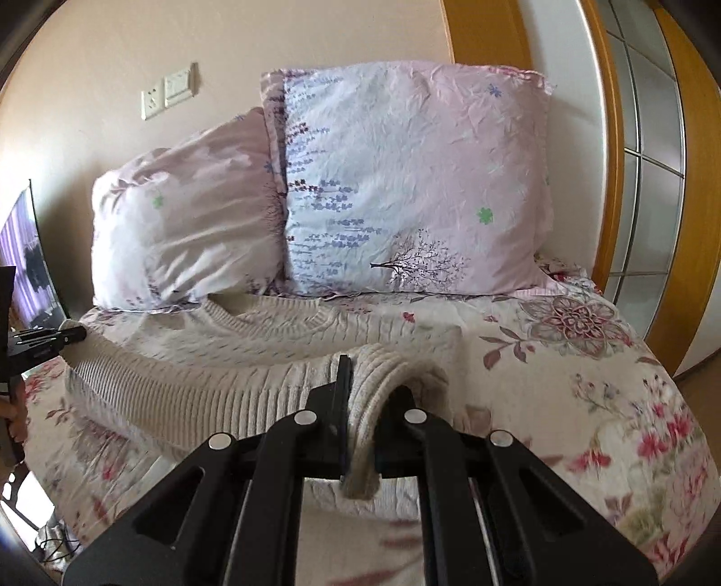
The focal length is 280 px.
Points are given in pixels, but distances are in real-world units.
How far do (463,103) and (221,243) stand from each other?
424 millimetres

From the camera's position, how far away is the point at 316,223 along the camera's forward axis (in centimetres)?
39.5

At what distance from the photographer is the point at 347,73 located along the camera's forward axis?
319mm

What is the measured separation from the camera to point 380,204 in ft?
1.188

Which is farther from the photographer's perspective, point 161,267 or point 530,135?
point 161,267

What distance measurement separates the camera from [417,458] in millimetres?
67

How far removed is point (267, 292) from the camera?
437 millimetres

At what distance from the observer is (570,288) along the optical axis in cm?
39.1

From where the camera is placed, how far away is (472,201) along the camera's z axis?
13.34 inches

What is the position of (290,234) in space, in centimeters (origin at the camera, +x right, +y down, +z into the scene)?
(-10.9, -9.3, 42.1)

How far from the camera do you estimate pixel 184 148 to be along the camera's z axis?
1.138ft

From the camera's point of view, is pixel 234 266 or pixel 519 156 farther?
pixel 234 266

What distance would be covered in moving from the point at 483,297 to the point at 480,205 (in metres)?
0.147

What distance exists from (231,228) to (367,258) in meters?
0.222

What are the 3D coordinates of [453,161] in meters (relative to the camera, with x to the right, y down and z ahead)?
(0.125, -0.176, 0.327)

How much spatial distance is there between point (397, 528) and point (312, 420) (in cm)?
14.9

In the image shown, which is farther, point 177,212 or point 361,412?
point 177,212

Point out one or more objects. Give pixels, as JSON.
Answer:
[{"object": "floral bed", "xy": [609, 383]}]
